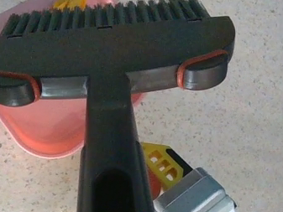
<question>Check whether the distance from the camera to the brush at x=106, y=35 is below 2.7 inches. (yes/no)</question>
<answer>no</answer>
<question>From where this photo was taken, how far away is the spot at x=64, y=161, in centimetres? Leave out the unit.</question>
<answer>32</answer>
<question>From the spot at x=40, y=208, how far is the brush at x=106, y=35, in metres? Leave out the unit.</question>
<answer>0.22</answer>
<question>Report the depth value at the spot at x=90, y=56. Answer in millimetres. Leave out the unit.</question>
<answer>153</answer>
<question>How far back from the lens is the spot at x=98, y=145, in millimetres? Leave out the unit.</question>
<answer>108</answer>
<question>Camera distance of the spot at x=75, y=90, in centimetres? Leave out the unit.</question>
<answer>15</answer>
